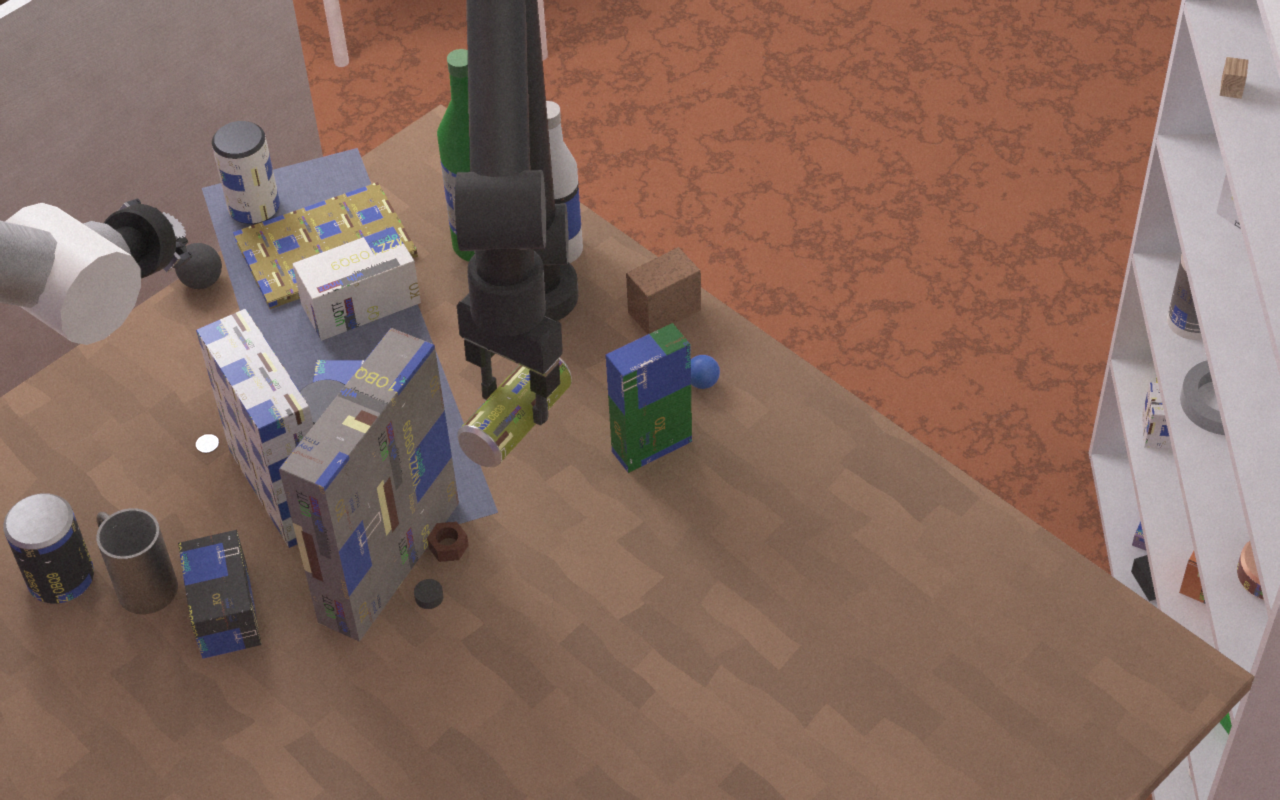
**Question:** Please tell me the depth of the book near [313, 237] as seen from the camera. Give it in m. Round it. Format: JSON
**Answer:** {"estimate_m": 2.7}

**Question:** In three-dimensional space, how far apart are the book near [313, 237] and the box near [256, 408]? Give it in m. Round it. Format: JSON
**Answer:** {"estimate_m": 0.5}

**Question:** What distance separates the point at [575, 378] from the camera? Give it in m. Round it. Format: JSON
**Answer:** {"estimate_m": 2.6}

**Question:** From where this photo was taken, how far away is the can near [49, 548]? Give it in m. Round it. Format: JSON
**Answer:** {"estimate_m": 2.3}

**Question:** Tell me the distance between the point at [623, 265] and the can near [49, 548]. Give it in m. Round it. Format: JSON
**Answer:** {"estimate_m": 0.8}

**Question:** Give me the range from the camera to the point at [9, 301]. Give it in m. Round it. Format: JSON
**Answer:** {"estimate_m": 2.2}

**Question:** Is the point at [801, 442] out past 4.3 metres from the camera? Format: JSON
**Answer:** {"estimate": false}

